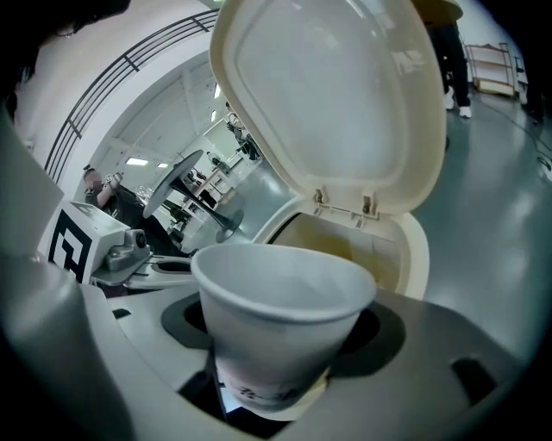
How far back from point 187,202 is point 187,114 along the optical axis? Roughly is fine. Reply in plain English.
Depth difference is 1.0 metres.
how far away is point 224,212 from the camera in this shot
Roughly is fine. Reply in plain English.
Depth: 1.8 metres.
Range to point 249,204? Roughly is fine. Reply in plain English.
Close to 1.4 metres.
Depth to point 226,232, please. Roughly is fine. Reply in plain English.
Approximately 1.3 metres.
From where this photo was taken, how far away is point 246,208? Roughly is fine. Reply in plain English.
It's roughly 1.4 metres from the lens.
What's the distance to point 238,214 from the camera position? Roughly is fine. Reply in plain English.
The depth is 1.4 metres.
